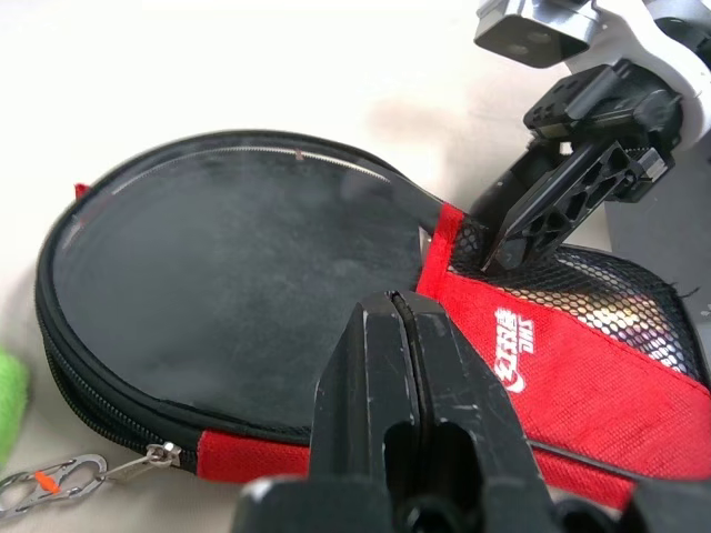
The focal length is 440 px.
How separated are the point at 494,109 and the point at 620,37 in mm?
158

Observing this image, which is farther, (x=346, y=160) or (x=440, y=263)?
(x=346, y=160)

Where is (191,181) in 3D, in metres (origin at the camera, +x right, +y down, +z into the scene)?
(-0.074, -0.040, 0.201)

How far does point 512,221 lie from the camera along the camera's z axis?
7.19 inches

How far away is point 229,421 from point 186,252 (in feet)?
0.260

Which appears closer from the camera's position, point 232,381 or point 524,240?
point 232,381

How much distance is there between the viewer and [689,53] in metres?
0.163

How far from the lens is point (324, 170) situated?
0.222 meters

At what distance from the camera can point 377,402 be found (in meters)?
0.061

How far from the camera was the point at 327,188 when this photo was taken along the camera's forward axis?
0.705 ft

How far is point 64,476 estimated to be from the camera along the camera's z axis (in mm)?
137

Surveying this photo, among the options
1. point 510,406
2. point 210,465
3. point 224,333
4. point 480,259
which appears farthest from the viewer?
point 480,259

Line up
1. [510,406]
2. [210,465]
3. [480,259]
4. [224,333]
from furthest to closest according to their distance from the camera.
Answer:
[480,259]
[224,333]
[210,465]
[510,406]

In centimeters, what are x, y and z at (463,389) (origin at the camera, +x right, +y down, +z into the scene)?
(1.6, 1.8, 6.4)

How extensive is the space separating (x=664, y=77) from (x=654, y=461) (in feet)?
0.458

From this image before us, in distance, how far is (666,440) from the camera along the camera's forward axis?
0.142 metres

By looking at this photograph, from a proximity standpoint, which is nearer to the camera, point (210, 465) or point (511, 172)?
point (210, 465)

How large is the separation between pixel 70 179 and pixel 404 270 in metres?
0.177

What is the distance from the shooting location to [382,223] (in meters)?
0.205

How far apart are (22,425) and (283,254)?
0.106m

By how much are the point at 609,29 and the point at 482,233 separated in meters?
0.093

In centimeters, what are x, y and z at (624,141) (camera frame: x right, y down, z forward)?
(10.6, -5.0, 17.0)

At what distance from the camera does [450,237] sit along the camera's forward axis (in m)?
0.194
